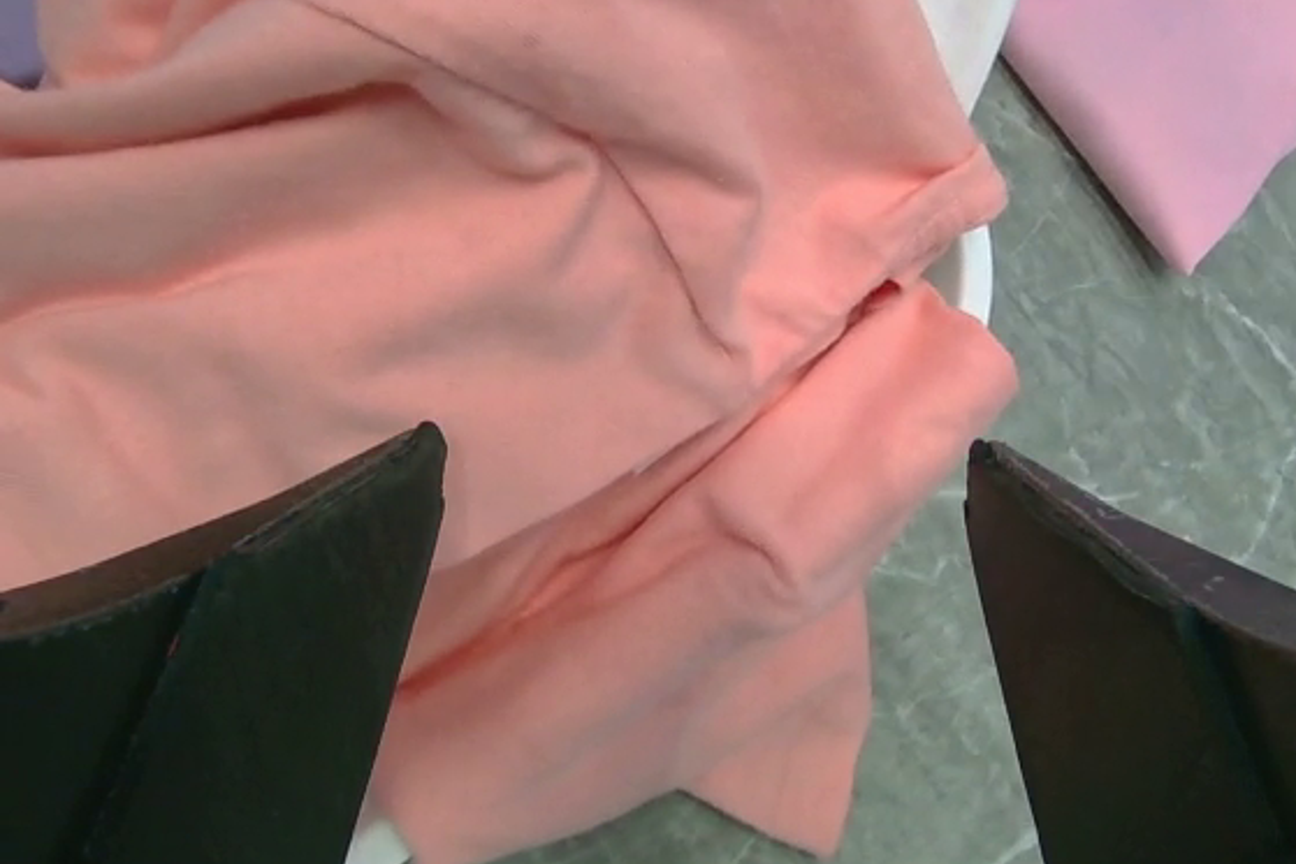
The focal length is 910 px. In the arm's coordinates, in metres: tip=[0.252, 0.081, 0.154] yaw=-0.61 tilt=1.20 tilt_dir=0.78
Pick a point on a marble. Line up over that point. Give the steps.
Marble: at (1276, 406)
Spot straight below the gripper: (627, 482)
Gap right in the picture ≈ 0.354 m
Gap up in the picture ≈ 0.073 m
Picture right, in the arm's axes = (cos(yaw), sin(yaw)) = (cos(-0.61), sin(-0.61)) = (0.820, -0.573)
Picture up, in the arm's axes = (-sin(yaw), cos(yaw)) = (0.573, 0.820)
Move = gap right * picture right + gap up * picture up = 0.354 * (0.820, -0.573) + 0.073 * (0.573, 0.820) = (0.332, -0.143) m
New position = tip + move = (0.252, 0.081) + (0.332, -0.143) = (0.584, -0.062) m
Length of the move = sqrt(0.332^2 + (-0.143)^2) = 0.361 m
Already lined up (within 0.02 m)? 0.361 >= 0.02, so no
